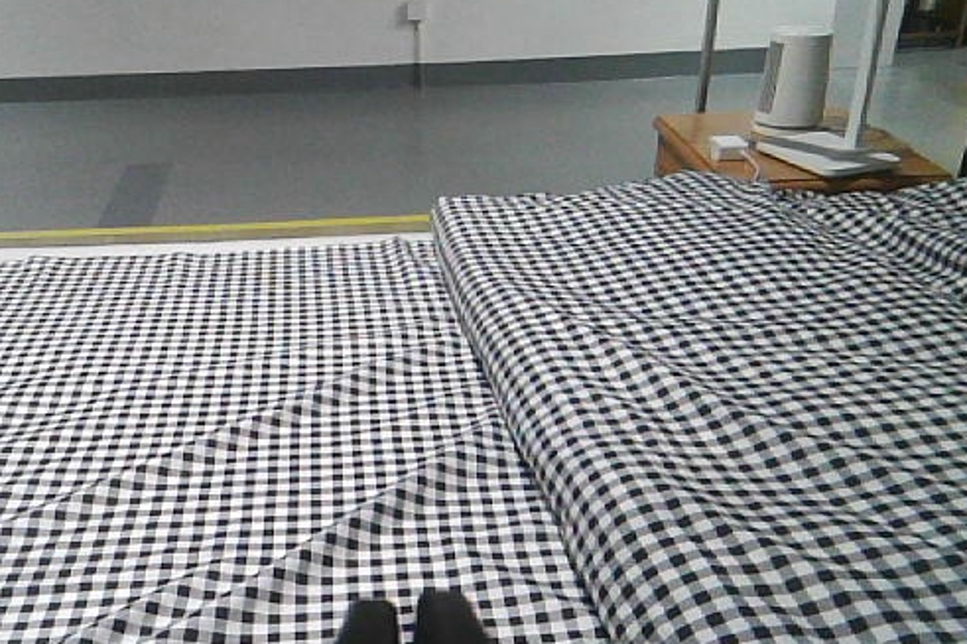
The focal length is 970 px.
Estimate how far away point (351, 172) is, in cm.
372.8
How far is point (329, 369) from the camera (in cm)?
113.7
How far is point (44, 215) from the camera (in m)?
3.39
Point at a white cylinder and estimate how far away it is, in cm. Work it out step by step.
Position in the image: (794, 75)
Opposite edges: (765, 72), (828, 82)
Size in pixels = sqrt((828 - 765)**2 + (82 - 72)**2) = 64 px
True size ~ 11.8 cm
Depth = focal length * true size / size in pixels = 970 * 11.8 / 64 = 178.8 cm
